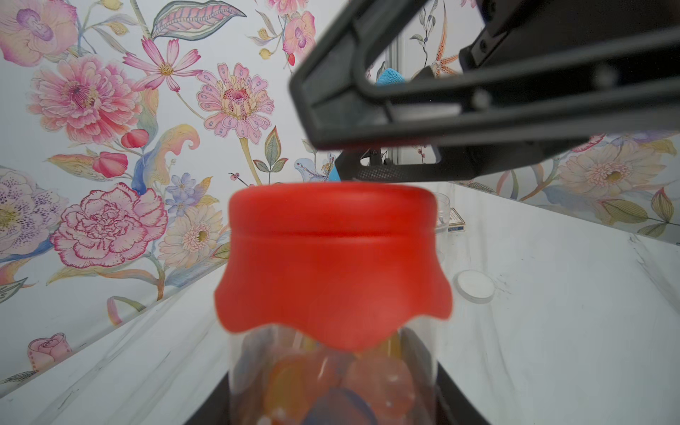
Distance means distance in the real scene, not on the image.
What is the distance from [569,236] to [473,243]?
0.177m

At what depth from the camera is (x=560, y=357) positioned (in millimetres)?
297

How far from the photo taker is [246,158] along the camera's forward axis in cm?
53.3

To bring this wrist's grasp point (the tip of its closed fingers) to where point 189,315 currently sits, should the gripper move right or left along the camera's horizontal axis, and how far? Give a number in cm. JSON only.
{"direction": "left", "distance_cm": 26.5}

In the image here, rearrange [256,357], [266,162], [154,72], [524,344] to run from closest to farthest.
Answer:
[256,357]
[524,344]
[154,72]
[266,162]

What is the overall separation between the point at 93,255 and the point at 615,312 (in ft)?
2.659

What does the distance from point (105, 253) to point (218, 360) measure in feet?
0.898

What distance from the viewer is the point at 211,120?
1.532ft

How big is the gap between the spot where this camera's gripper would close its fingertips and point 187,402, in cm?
35.1

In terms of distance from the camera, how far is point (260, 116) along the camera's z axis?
528 millimetres

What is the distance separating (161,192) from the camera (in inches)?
17.46

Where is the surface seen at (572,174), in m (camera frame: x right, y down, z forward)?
(0.530, -0.069, 0.533)

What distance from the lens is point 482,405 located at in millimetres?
270

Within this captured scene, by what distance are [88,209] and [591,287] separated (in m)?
0.804

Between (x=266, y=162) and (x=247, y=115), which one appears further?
(x=266, y=162)

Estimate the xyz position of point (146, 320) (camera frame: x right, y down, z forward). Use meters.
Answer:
(-0.346, 0.193, 0.432)

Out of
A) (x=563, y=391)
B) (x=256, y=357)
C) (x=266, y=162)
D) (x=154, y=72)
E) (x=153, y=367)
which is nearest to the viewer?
(x=256, y=357)

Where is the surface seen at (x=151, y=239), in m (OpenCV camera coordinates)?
(-0.353, 0.057, 0.453)

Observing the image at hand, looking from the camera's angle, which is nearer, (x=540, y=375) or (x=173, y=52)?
(x=540, y=375)

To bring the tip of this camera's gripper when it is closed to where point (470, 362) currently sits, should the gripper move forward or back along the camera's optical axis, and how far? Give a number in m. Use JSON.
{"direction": "forward", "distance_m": 0.211}

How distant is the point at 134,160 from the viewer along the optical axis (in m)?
0.405

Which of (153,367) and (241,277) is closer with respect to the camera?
(241,277)

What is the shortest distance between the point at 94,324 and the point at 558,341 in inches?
29.41

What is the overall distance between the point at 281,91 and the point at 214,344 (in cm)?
48.5

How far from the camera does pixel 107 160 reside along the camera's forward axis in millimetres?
383

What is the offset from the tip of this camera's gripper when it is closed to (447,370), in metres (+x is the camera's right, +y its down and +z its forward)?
(0.140, 0.144, 0.206)

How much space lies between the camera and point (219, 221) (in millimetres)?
529
